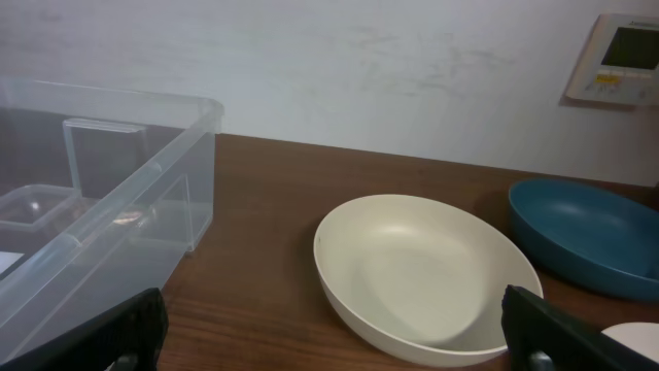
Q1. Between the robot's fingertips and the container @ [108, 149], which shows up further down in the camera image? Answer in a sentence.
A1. In the camera image, the robot's fingertips appear further down.

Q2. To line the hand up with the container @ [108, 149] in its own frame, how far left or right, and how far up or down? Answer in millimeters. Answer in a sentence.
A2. It's 252 mm to the left and 51 mm down.

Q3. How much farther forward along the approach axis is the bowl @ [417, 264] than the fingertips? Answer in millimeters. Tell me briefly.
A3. Still 223 mm.

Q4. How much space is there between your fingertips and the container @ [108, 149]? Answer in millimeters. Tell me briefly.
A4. Something like 387 mm.

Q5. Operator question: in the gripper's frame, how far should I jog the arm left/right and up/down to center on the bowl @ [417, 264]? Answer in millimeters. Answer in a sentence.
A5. In the gripper frame, pointing the fingers straight at the bowl @ [417, 264] calls for a shift of 97 mm to the right and 158 mm down.

